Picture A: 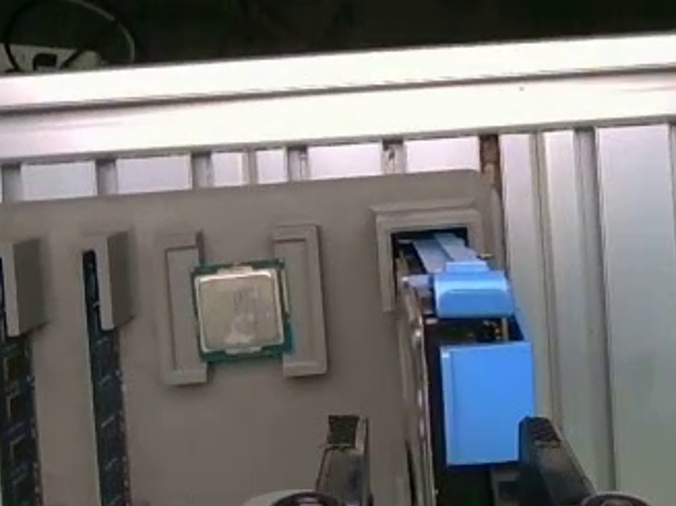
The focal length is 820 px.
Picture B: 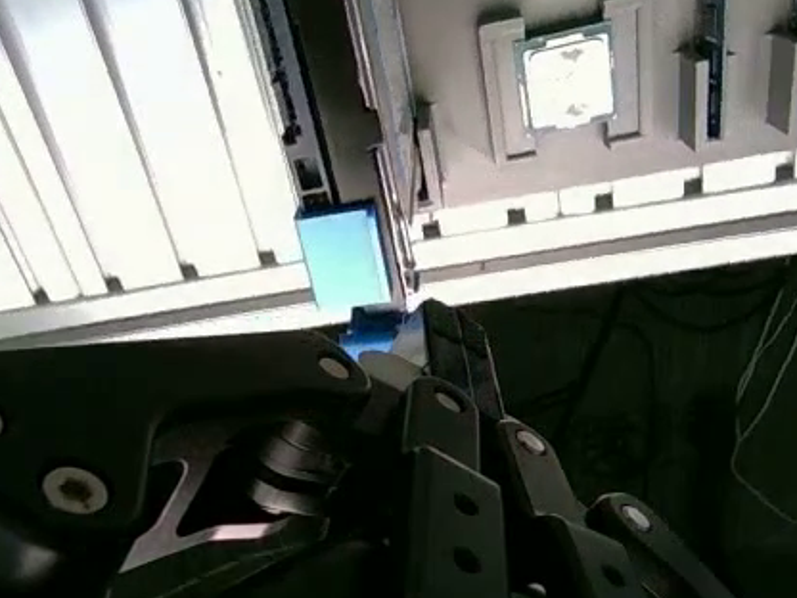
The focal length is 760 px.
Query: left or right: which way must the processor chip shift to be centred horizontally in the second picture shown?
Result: left
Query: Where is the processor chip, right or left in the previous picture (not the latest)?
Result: left
